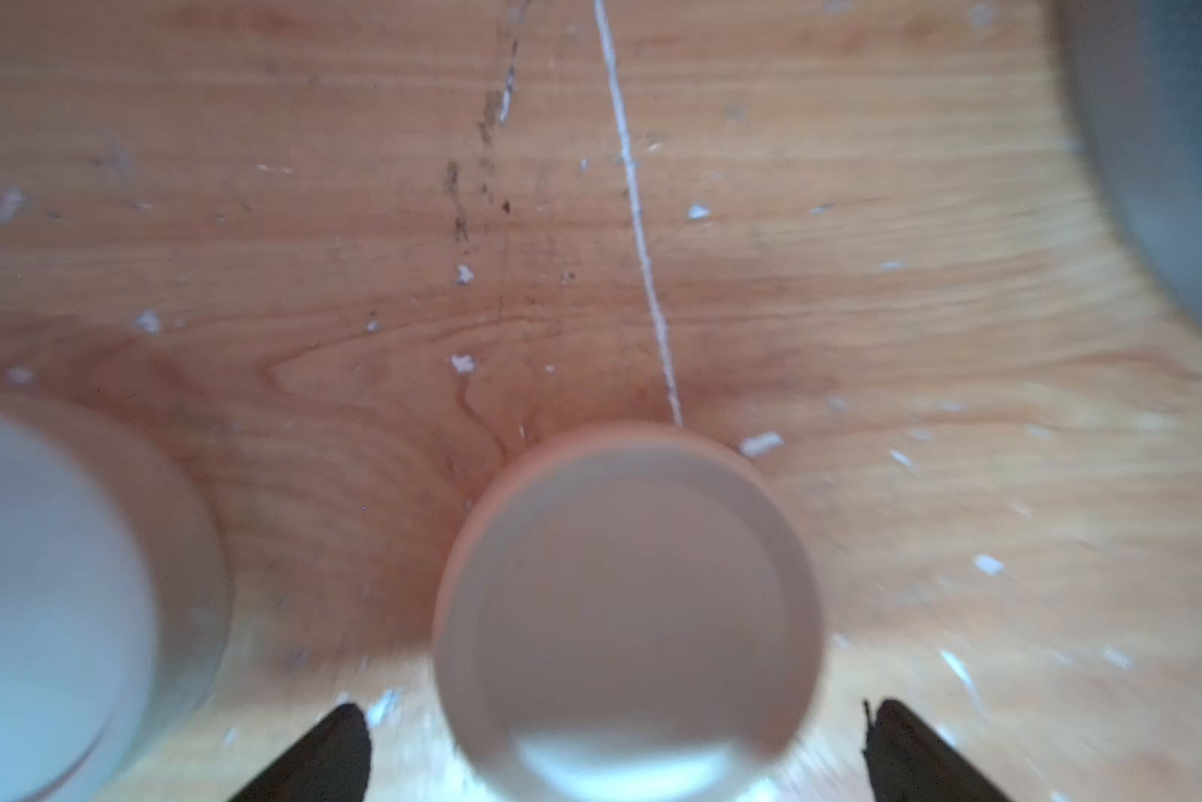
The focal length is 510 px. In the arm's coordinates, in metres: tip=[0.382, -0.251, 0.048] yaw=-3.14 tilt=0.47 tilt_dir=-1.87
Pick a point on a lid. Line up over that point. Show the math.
Lid: at (16, 617)
Spot straight below the gripper: (596, 662)
Error right in the image ~ -0.109 m
Error up in the image ~ 0.021 m
Image right, in the arm's axes = (cos(yaw), sin(yaw)) = (cos(-3.14), sin(-3.14)) = (-1.000, -0.002)
Image up, in the arm's axes = (-sin(yaw), cos(yaw)) = (0.002, -1.000)
Move = error right * image right + error up * image up = -0.109 * (-1.000, -0.002) + 0.021 * (0.002, -1.000) = (0.109, -0.021) m
Goal = tip + move = (0.382, -0.251) + (0.109, -0.021) = (0.491, -0.272) m
Distance to move = sqrt(0.109**2 + (-0.021)**2) = 0.111 m
Lined up already (within 0.02 m)? 0.111 >= 0.02, so no
